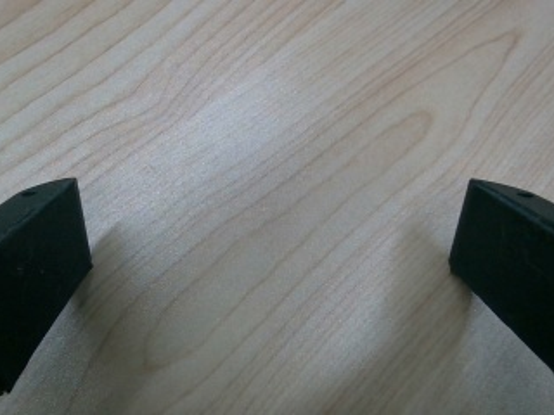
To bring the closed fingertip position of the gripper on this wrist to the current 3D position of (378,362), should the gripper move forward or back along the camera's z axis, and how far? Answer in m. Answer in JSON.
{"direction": "back", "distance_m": 0.018}

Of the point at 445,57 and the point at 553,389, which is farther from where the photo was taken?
the point at 445,57

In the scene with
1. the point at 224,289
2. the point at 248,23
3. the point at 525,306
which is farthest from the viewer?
the point at 248,23

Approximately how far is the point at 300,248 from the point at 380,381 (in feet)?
0.117

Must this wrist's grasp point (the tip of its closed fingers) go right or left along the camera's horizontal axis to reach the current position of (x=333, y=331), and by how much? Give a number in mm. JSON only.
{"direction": "right", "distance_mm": 18}

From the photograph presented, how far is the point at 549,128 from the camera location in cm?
11.9

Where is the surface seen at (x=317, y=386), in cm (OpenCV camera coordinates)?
(0.9, 4.1, 8.6)

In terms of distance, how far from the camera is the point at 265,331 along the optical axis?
90mm

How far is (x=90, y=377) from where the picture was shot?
8.2 centimetres

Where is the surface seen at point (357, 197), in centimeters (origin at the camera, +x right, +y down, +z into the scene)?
(2.2, -0.3, 10.5)

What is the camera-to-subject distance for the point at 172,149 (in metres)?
0.105

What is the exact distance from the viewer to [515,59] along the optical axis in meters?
0.128

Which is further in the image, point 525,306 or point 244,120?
point 244,120

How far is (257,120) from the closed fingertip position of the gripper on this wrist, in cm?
2.2

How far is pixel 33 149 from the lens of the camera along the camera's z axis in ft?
0.333

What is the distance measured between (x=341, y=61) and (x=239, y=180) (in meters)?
0.053

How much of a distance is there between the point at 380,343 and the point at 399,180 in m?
0.044

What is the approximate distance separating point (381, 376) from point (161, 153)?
80mm

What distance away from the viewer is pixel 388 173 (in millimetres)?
108

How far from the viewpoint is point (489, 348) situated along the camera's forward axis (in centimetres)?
9.3

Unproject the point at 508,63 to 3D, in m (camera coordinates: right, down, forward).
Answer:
(0.074, -0.047, 0.127)

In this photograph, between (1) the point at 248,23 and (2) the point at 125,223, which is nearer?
(2) the point at 125,223

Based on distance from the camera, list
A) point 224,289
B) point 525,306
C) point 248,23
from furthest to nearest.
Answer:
point 248,23 → point 224,289 → point 525,306

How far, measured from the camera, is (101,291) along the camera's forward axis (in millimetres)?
89

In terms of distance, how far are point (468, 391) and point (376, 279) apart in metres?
0.031

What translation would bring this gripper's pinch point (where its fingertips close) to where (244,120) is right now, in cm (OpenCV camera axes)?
(-0.5, -2.1, 0.3)

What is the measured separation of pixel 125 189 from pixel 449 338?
9.0cm
